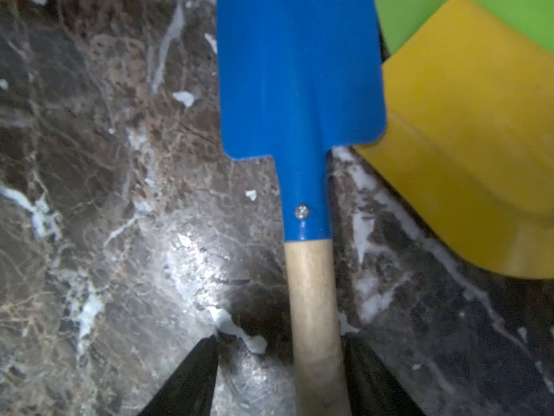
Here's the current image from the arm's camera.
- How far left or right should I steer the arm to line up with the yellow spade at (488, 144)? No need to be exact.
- Right by 65 millimeters.
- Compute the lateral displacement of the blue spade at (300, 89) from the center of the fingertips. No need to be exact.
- Right by 7 millimeters.
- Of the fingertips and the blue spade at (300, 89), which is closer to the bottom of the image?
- The fingertips.
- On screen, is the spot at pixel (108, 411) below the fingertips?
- Yes.
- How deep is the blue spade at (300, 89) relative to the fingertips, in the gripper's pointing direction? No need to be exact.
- About 29 millimeters.
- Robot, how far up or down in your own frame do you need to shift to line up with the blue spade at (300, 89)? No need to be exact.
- Up by 88 millimeters.
